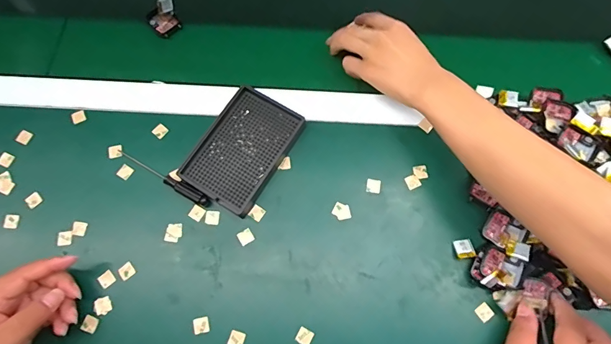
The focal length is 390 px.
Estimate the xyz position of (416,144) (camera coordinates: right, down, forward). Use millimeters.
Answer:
(134, -33, 470)

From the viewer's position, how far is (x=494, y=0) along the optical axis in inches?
27.68

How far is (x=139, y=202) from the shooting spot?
1.490ft

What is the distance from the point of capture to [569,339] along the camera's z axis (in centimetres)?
34.7

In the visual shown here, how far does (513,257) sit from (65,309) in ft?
1.514

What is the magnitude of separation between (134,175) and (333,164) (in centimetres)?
23.9

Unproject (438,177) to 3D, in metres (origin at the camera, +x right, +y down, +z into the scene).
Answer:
(0.155, 0.007, 0.454)

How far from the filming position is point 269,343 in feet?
1.331

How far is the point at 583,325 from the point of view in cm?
36.5

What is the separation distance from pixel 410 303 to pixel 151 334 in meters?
0.276

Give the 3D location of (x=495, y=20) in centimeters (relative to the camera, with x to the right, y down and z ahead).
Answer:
(35.1, -28.0, 72.0)

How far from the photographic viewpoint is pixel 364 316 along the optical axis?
0.412 meters

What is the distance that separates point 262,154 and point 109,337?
25.5 cm

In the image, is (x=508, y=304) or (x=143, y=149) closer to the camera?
(x=508, y=304)

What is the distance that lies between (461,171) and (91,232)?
434mm

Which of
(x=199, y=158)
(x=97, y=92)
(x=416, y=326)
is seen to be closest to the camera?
(x=416, y=326)

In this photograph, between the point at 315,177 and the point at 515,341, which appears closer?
the point at 515,341

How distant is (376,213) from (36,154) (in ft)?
1.368

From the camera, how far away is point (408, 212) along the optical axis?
44.5 centimetres

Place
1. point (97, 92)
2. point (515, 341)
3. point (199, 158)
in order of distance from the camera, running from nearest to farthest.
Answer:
point (515, 341) → point (199, 158) → point (97, 92)

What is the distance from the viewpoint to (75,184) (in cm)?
46.6

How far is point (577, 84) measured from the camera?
50.8 centimetres
